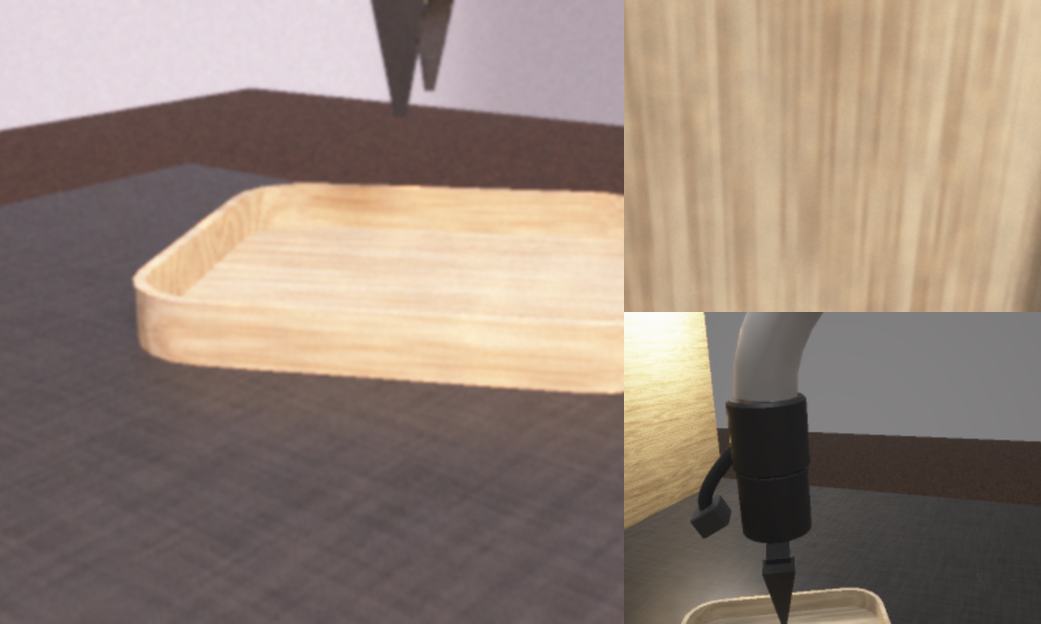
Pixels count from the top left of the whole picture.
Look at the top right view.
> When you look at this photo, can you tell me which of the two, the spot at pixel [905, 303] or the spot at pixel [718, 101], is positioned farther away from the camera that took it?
The spot at pixel [905, 303].
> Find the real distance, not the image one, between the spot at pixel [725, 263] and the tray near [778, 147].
40 mm.
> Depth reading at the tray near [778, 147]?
193 mm.
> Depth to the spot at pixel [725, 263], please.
210 mm.
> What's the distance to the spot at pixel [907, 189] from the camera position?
202 mm.
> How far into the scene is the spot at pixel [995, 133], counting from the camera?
196 mm.
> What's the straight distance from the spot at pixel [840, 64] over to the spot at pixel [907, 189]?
41 mm.
